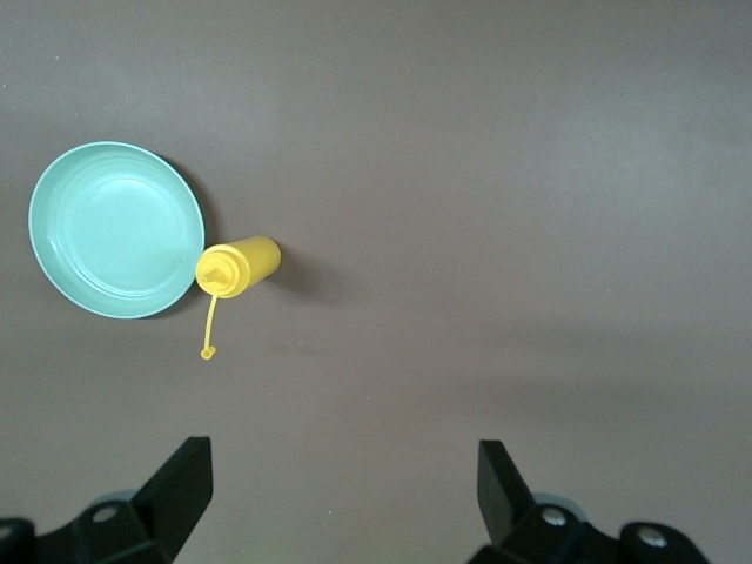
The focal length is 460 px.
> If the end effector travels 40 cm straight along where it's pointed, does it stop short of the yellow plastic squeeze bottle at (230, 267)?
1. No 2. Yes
1. No
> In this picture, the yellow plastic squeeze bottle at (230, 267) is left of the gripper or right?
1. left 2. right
1. left
